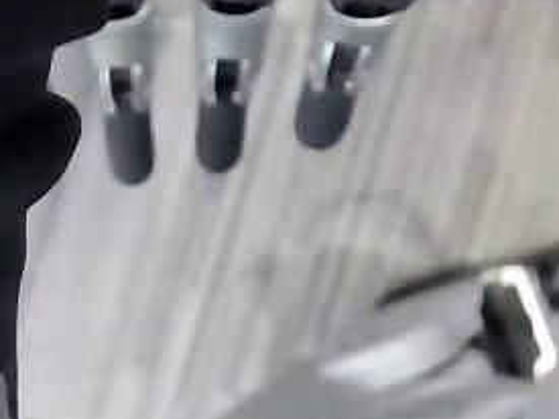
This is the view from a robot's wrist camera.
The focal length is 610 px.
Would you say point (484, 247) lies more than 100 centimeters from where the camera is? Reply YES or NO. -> NO.
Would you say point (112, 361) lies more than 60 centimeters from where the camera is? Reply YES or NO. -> YES.
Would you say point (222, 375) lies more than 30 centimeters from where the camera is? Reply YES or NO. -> YES.
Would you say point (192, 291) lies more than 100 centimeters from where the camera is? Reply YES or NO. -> NO.
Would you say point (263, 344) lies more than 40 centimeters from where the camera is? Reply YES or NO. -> YES.
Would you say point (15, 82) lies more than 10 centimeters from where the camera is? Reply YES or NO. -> NO.
